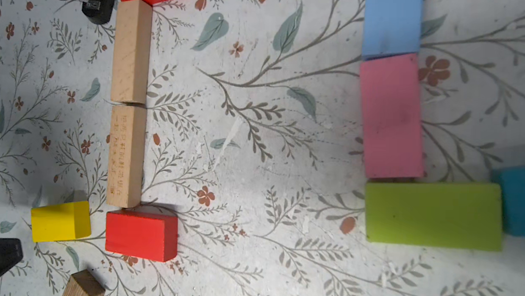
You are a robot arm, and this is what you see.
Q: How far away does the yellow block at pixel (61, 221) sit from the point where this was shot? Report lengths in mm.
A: 252 millimeters
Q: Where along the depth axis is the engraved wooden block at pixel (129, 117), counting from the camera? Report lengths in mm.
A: 225 millimeters
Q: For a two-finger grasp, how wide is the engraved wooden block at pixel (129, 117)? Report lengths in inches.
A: 1.1 inches
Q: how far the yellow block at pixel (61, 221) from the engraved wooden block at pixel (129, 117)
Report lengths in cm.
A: 11.3 centimeters
